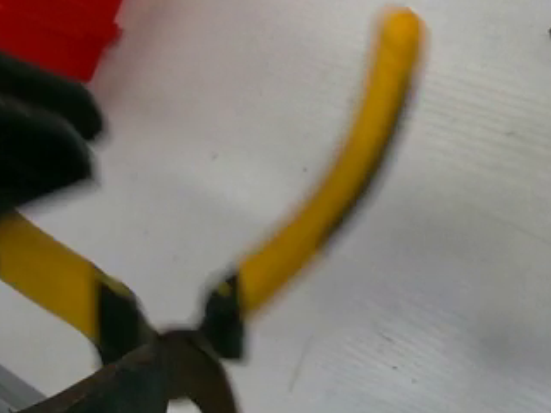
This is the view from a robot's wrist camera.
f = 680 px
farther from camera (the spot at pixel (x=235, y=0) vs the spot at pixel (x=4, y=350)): The spot at pixel (x=4, y=350)
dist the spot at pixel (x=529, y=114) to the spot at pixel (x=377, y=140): 6 inches
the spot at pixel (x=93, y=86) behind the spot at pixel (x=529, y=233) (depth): 5 inches
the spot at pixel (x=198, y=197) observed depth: 14 inches
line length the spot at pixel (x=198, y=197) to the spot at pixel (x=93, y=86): 4 inches
